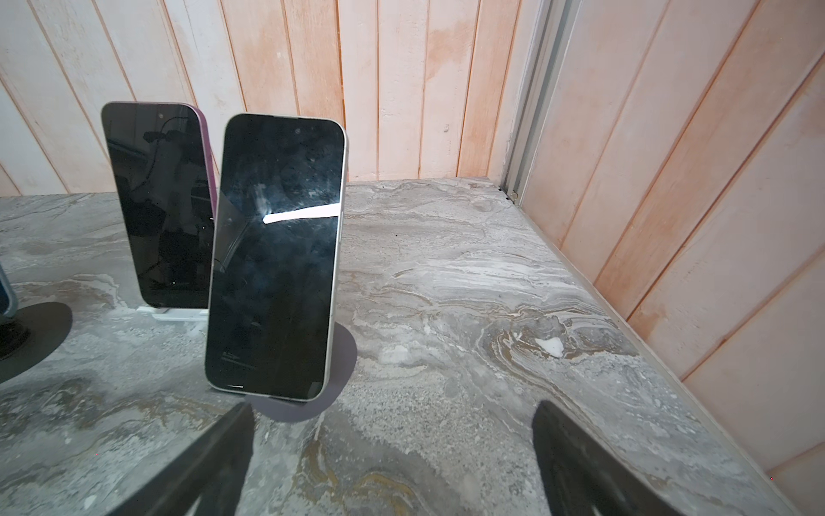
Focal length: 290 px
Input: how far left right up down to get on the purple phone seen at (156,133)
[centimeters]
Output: left by 16.5 and up by 6.7
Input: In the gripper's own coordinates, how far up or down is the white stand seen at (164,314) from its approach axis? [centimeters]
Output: down by 7.0
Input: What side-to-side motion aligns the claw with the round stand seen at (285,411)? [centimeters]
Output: left by 7.1
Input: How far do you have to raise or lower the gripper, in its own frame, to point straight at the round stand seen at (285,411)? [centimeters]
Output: down by 9.0
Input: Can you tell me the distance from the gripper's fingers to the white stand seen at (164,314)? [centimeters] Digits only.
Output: 25.2
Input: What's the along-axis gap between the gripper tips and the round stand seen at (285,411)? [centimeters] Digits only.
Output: 6.9
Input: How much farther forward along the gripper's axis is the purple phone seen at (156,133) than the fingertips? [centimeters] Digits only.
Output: 15.9
